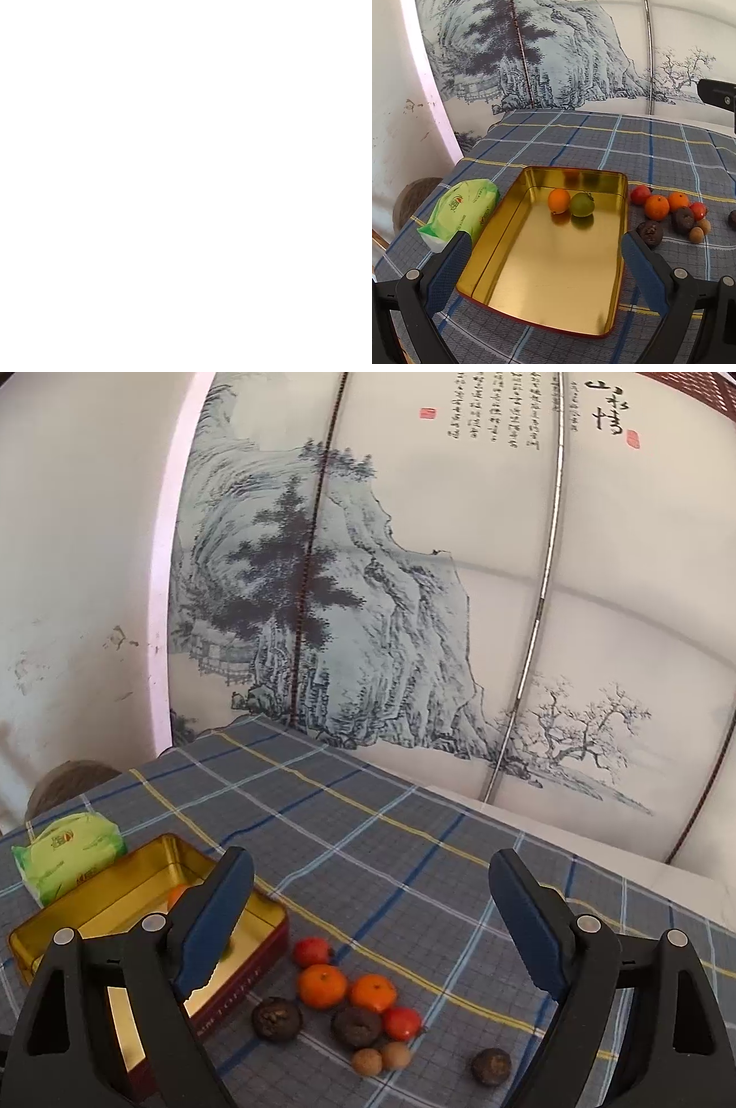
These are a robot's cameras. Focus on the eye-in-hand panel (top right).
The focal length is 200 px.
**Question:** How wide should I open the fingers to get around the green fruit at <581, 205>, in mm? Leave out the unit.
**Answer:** 37

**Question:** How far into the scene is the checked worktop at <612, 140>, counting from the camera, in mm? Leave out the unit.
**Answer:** 469

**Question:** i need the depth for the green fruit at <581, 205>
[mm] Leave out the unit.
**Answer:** 280

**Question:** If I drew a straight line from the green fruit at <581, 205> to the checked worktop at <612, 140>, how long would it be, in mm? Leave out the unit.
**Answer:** 257

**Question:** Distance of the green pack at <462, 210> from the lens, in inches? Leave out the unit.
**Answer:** 10.8

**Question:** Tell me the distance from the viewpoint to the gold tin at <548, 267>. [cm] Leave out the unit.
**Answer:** 24.0

